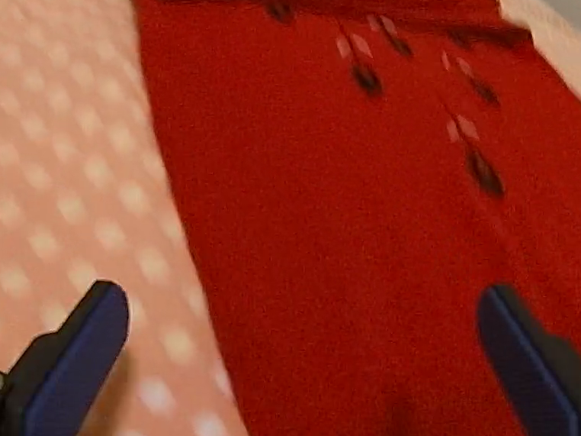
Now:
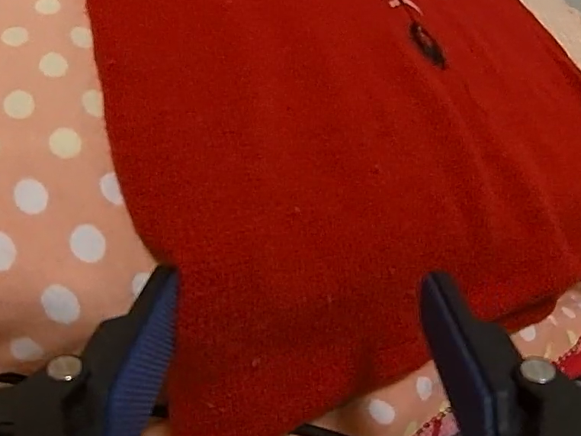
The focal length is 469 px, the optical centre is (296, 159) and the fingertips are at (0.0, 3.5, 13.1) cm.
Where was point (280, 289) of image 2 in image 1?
out of view
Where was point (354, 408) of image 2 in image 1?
out of view
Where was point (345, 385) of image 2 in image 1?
out of view
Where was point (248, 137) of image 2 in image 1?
[333, 318]
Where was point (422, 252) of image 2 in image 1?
[486, 392]
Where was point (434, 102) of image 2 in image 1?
[494, 242]
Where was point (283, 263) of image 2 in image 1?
[367, 424]
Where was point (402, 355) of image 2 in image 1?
out of view
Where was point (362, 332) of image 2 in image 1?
out of view
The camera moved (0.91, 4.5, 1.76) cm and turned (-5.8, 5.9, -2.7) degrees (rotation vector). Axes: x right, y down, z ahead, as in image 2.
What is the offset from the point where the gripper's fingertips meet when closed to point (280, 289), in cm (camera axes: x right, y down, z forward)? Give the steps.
In image 1: out of view, so can't triangulate
Depth ≈ 11.8 cm
Right of the camera = (x - centre x) × depth / focal length = (280 - 296) × 11.8 / 469 = -0.4 cm
Down from the camera = (y - centre y) × depth / focal length = (289 - 159) × 11.8 / 469 = 3.3 cm
Offset = (right, down, depth) - fingertips = (-0.4, 3.3, 11.8) - (0.0, 3.5, 13.1) = (-0.4, -0.2, -1.3) cm
Would closing now pinch that exact spot? yes
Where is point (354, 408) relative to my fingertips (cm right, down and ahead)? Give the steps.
In image 1: out of view, so can't triangulate
Depth ≈ 12.3 cm
Right of the camera ≈ 1.7 cm
Down from the camera ≈ 7.3 cm
Offset = (right, down, depth) - fingertips = (1.7, 7.3, 12.3) - (0.0, 3.5, 13.1) = (1.7, 3.8, -0.8) cm
Would closing now pinch that exact spot? no
